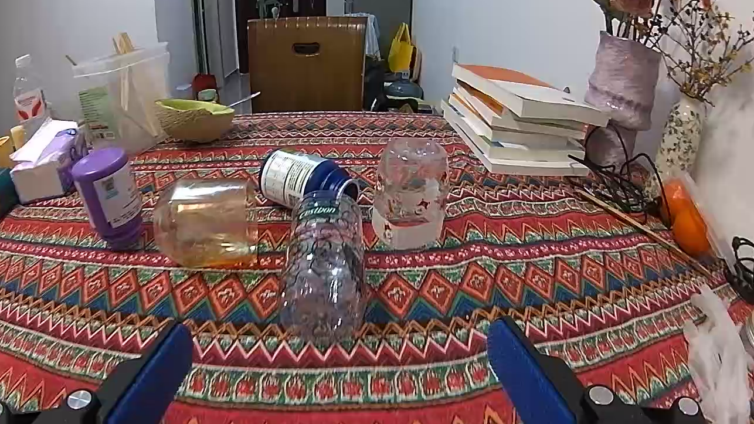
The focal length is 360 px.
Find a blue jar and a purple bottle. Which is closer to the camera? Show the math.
Blue jar: pixel (288, 176), depth ≈ 35.6 cm
Purple bottle: pixel (102, 176), depth ≈ 28.0 cm
Comparison: 28.0 < 35.6
Closer: purple bottle
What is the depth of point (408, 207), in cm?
31.0
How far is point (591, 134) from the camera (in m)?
0.494
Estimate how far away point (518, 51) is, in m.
1.072
